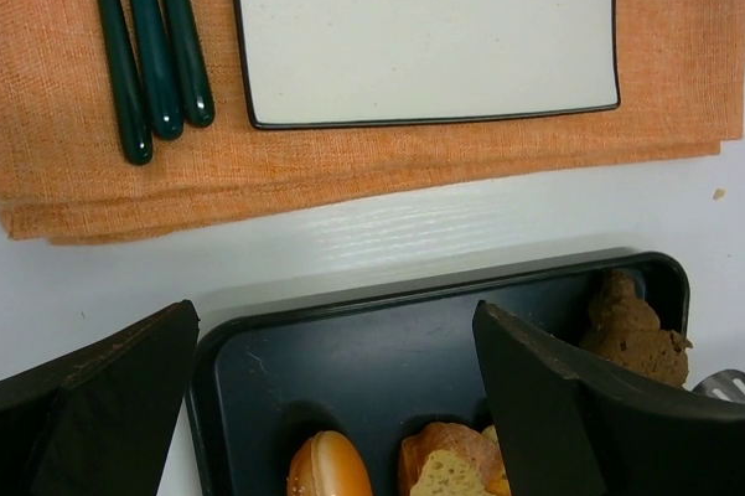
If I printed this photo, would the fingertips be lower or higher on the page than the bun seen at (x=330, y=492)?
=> The fingertips are higher in the photo.
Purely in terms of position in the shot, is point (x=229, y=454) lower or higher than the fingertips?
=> Point (x=229, y=454) is lower in the shot.
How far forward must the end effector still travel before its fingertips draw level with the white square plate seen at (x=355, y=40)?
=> 6.4 inches or so.
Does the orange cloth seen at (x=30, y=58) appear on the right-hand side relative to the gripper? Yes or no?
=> No
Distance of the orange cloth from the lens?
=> The orange cloth sits about 8.6 inches away.
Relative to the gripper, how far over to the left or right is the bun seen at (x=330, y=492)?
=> Approximately 0.3 inches to the left.
